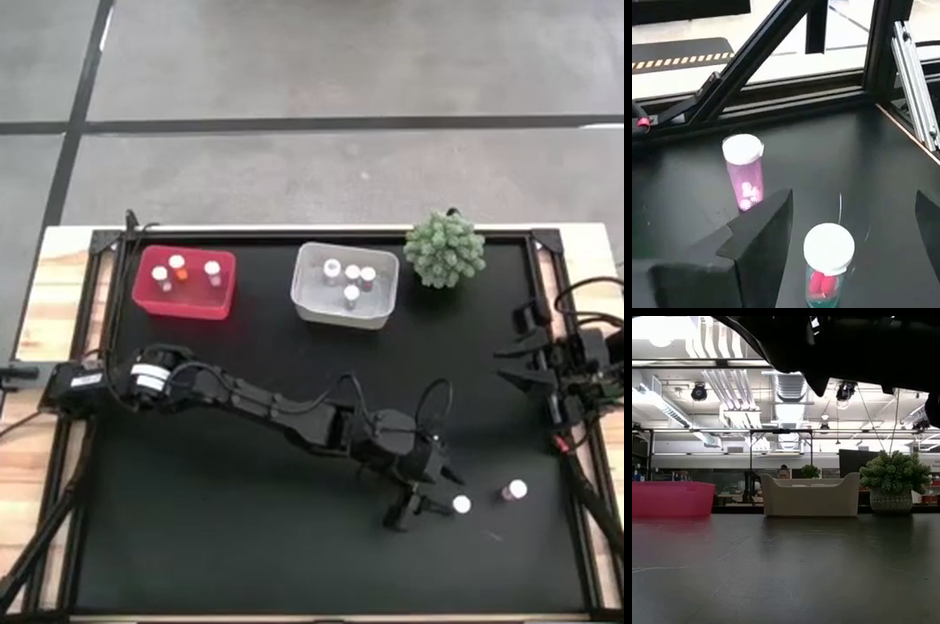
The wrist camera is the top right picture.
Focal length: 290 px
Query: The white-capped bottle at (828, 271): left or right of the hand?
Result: left
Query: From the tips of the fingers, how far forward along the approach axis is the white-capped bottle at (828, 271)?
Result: 16 millimeters
